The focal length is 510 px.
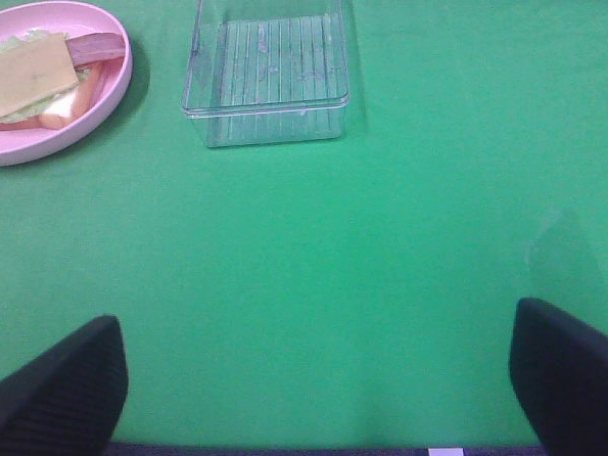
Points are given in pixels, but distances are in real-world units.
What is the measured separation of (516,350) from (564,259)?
271 millimetres

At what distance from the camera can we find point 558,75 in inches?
17.76

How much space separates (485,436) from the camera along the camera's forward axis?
0.989ft

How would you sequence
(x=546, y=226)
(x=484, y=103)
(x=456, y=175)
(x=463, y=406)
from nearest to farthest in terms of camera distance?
(x=463, y=406) < (x=546, y=226) < (x=456, y=175) < (x=484, y=103)

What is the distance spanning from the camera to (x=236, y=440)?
31.2 cm

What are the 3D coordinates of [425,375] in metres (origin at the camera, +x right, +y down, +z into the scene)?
(0.076, 0.092, 0.322)

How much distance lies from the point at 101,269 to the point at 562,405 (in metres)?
0.347

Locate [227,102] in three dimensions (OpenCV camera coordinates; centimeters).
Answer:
(-7.0, -11.5, 46.6)

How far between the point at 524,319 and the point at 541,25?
46.9 centimetres

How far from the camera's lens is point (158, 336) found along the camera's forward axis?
35.1 centimetres

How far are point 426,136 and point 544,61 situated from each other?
0.142m

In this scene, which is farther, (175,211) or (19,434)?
(175,211)

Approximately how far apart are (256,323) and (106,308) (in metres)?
0.109

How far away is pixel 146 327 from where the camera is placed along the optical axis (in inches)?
14.01

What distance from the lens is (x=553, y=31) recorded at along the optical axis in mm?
483

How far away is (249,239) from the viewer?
38.6 cm

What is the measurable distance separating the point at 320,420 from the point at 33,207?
0.938 feet

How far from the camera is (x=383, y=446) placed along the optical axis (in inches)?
11.95

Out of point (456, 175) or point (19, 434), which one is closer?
point (19, 434)

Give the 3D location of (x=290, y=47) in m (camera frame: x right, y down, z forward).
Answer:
(-0.013, -0.178, 0.499)

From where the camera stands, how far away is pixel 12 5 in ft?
1.898

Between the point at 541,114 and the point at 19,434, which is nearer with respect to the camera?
the point at 19,434

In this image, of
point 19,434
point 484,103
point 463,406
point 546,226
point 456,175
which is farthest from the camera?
point 484,103
